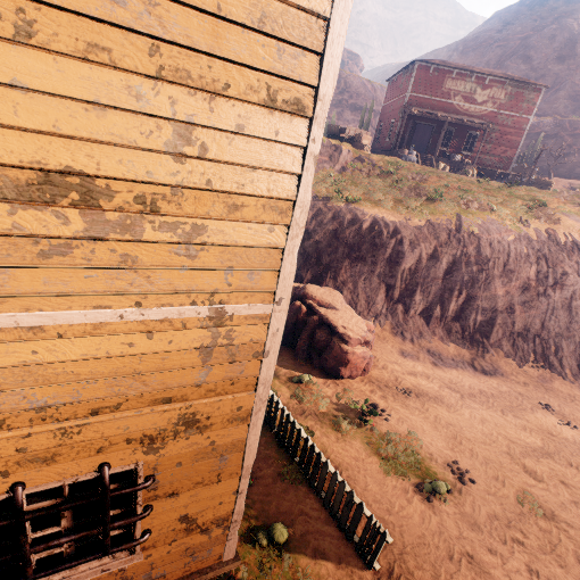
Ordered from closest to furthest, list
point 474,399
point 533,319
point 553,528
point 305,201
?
point 305,201 < point 553,528 < point 474,399 < point 533,319

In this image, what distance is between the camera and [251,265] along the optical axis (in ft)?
10.8

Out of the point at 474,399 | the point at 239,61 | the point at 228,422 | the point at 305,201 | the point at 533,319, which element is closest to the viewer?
the point at 239,61

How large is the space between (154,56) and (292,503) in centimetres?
762

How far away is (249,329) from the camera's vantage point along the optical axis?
356 centimetres

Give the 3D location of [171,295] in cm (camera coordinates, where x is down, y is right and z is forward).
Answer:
(5, -101, 301)

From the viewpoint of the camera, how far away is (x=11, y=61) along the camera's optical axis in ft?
6.59

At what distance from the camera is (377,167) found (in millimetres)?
24860

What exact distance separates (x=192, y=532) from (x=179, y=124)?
4599 mm

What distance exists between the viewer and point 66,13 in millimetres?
2069

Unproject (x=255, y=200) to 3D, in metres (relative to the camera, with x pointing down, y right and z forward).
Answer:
(-0.73, -0.30, 3.08)

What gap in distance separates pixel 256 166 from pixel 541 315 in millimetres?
17743

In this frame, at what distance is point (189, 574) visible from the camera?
4612mm

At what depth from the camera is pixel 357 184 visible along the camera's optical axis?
22126 mm

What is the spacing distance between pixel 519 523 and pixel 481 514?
0.81 meters

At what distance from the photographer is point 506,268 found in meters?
17.2

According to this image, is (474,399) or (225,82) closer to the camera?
(225,82)

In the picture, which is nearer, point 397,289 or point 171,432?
point 171,432

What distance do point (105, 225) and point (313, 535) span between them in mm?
6795

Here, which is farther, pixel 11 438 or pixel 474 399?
pixel 474 399

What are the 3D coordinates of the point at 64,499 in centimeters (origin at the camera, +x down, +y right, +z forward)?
(204, -219, 325)

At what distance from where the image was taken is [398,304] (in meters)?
17.1

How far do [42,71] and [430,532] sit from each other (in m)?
9.10
